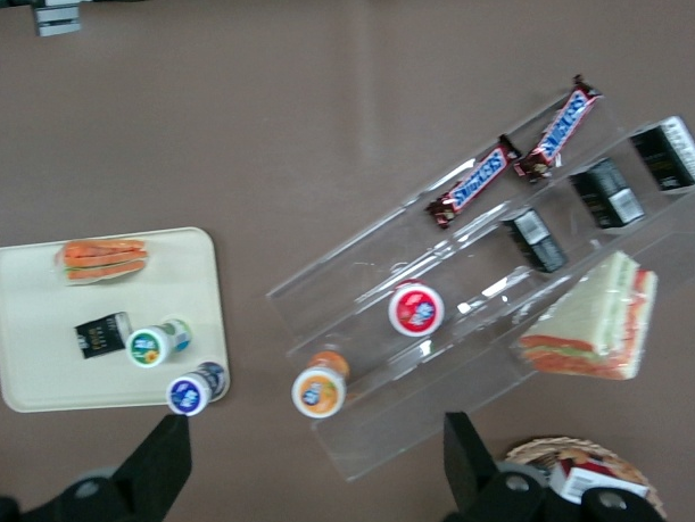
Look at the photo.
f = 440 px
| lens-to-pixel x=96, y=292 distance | 680 mm. |
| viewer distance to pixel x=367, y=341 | 639 mm. |
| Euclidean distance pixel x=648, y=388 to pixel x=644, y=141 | 344 mm. |
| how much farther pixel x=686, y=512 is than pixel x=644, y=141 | 120 mm. |
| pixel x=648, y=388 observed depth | 602 mm. |
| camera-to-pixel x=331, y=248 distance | 639 mm. |
